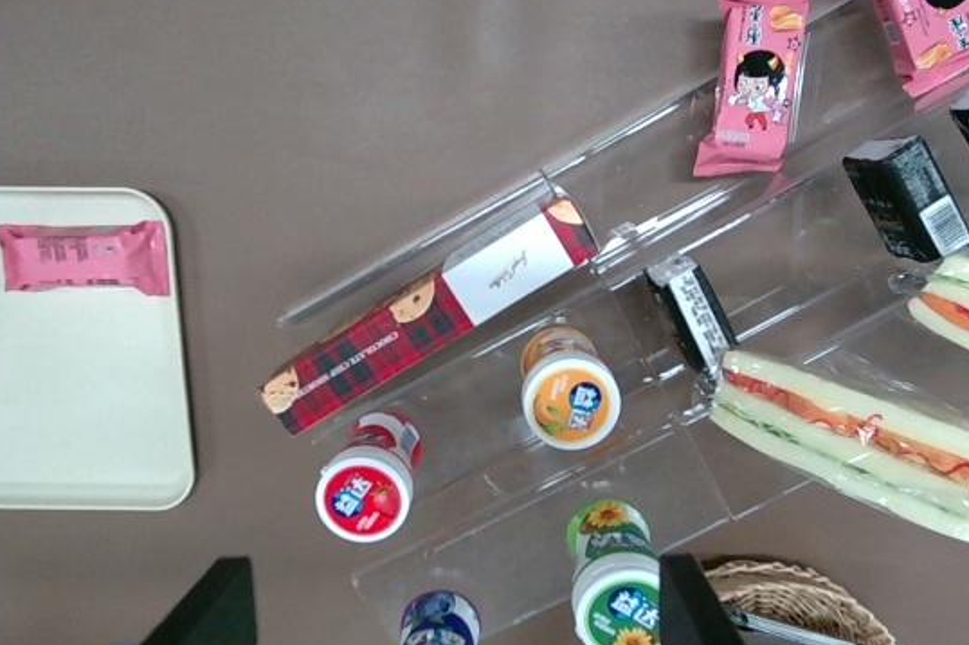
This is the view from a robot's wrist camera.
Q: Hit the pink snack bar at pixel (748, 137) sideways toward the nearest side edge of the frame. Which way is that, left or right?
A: right
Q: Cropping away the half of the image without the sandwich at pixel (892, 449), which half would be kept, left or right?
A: right
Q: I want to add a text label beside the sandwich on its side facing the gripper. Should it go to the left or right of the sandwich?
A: left
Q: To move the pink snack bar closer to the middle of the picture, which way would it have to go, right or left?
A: left
